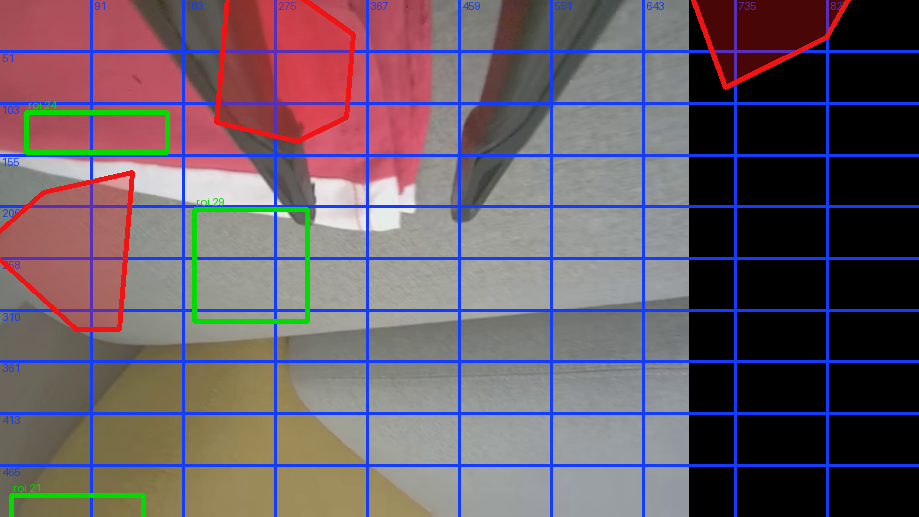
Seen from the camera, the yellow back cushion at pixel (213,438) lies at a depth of 48.9 centimetres.
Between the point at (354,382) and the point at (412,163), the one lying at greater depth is the point at (354,382).
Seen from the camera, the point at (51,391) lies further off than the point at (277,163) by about 53.3 centimetres.
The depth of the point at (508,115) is 6.5 centimetres.
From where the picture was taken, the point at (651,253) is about 14.8 centimetres away.
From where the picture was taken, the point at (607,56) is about 9.9 centimetres away.
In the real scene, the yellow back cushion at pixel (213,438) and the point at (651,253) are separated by 52.3 centimetres, point to point.
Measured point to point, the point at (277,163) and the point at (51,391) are 74.5 centimetres apart.
